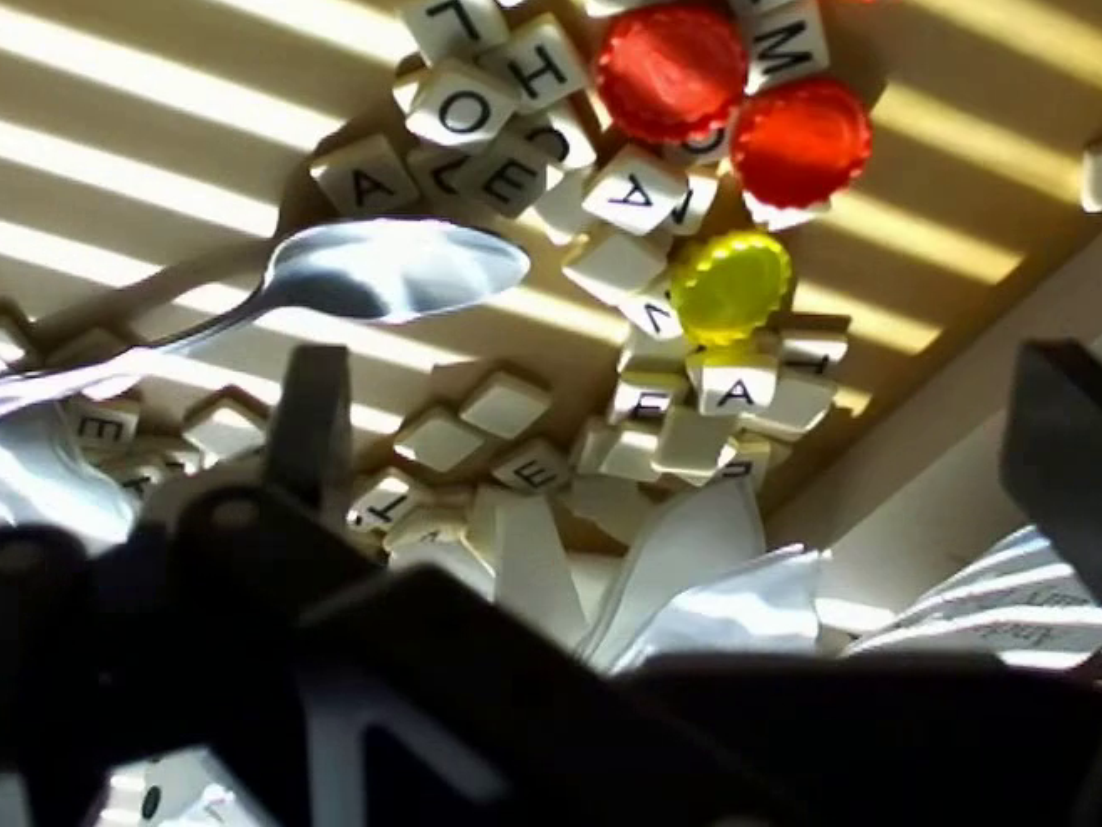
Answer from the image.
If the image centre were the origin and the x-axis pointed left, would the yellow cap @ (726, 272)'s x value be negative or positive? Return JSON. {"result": "negative"}
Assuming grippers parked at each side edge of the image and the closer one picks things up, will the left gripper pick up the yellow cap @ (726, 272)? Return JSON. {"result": "no"}
